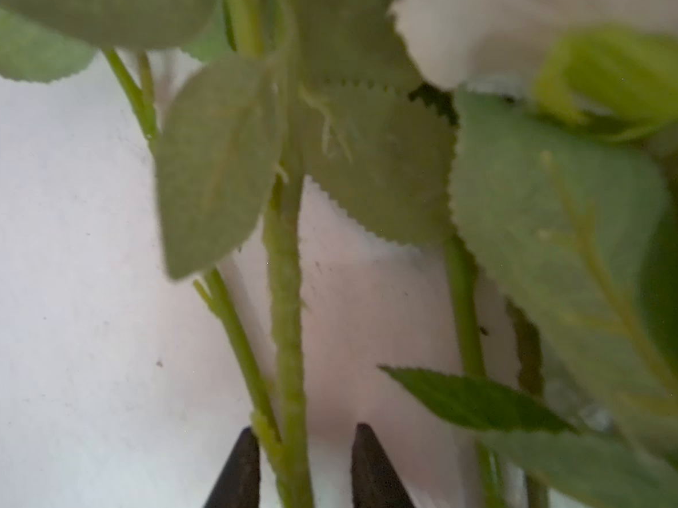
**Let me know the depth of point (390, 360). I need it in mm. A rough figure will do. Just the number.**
101

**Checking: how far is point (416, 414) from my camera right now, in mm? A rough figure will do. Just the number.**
100

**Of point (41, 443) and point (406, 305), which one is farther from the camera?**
point (41, 443)

